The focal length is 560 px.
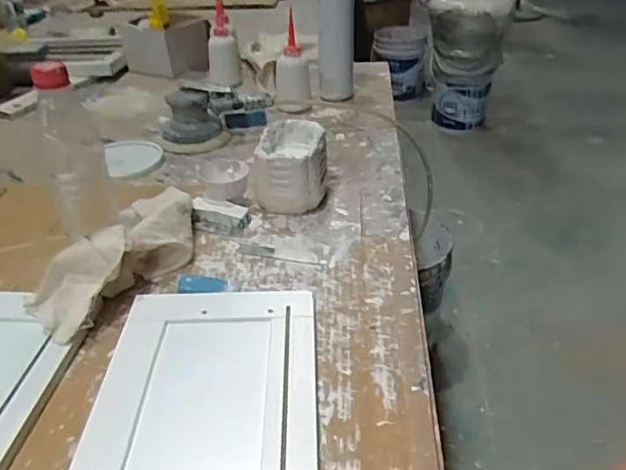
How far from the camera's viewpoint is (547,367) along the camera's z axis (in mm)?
1531

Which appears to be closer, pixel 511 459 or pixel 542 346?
pixel 511 459

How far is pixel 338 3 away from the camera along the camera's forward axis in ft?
3.219

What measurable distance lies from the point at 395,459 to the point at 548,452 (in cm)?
108.7

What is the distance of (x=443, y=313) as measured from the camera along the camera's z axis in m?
1.689

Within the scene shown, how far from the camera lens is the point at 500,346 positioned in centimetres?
159.7

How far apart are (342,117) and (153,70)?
19.91 inches

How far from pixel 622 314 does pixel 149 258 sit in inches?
59.03

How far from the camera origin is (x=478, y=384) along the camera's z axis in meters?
1.486

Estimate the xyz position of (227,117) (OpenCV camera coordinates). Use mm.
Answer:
(-149, -203, 974)

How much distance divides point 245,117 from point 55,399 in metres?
0.618

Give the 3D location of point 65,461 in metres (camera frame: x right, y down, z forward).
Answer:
(-0.187, 0.172, 0.424)

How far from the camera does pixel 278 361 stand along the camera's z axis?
19.37 inches

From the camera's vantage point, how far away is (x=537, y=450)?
132.7cm

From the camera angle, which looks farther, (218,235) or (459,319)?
(459,319)

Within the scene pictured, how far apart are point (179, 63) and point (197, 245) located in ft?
2.254

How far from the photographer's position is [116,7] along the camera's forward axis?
1.910 metres

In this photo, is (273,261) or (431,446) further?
(273,261)

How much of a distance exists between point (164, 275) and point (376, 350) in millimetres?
247

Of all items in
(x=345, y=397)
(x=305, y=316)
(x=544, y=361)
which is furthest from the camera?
(x=544, y=361)

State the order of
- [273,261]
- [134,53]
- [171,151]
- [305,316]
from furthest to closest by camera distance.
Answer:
[134,53]
[171,151]
[273,261]
[305,316]

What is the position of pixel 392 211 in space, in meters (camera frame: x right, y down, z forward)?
(0.101, -0.030, 0.712)

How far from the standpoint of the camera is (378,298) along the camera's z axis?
569 millimetres
